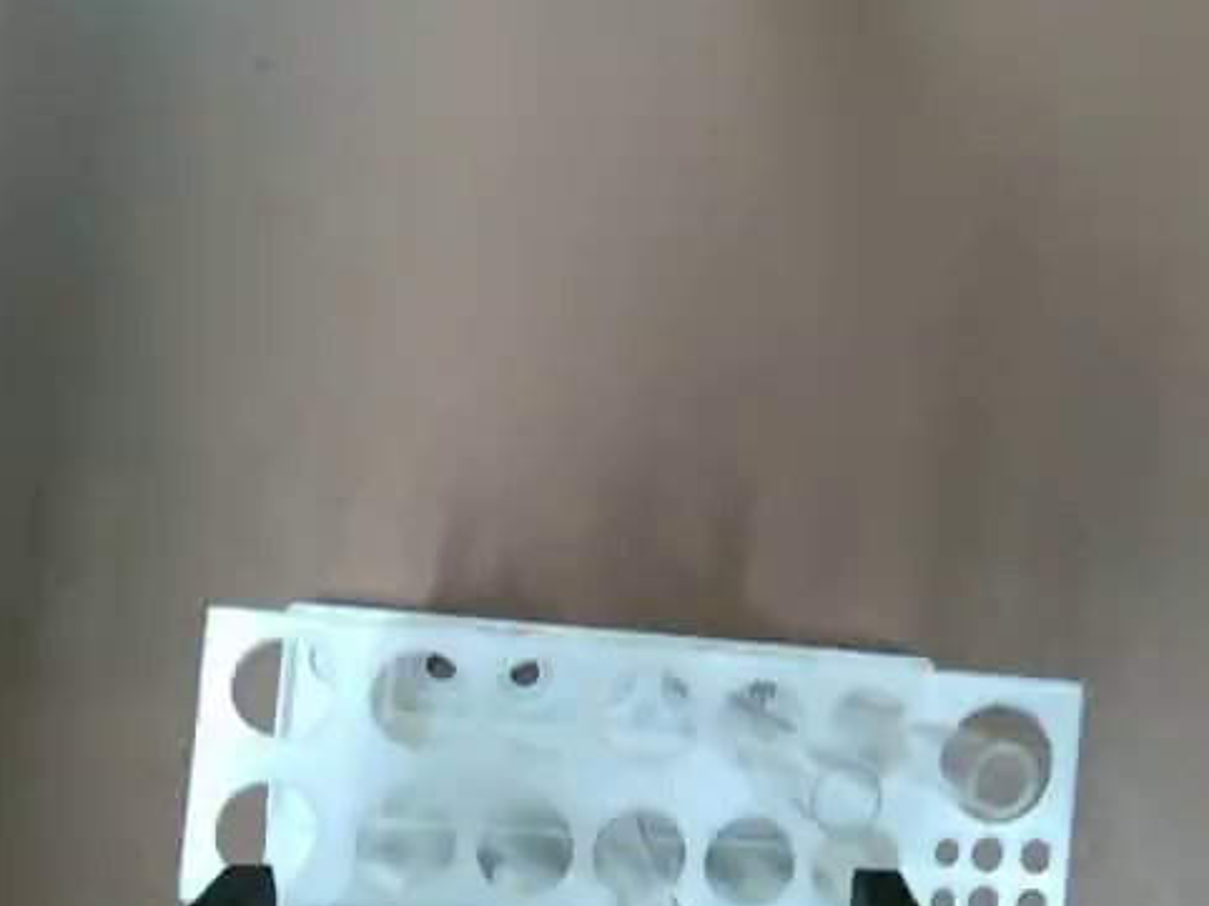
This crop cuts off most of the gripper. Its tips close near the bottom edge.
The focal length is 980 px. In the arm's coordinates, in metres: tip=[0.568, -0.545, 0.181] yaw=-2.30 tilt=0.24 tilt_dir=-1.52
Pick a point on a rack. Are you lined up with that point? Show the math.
Rack: pixel (630, 897)
Spot straight below the gripper: (536, 792)
Offset right in the image ≈ 0.023 m
Offset up in the image ≈ -0.027 m
Image right, in the arm's axes = (cos(yaw), sin(yaw)) = (cos(-2.30), sin(-2.30)) = (-0.666, -0.746)
Image up, in the arm's axes = (-sin(yaw), cos(yaw)) = (0.746, -0.666)
Move = offset right · image right + offset up · image up = 0.023 · (-0.666, -0.746) + (-0.027) · (0.746, -0.666) = (-0.035, 0.001) m
Goal = tip + move = (0.568, -0.545) + (-0.035, 0.001) = (0.533, -0.544) m
Distance to move = √((-0.035)² + 0.001²) = 0.035 m
Lined up (within 0.02 m)? 0.035 ≥ 0.02, so no
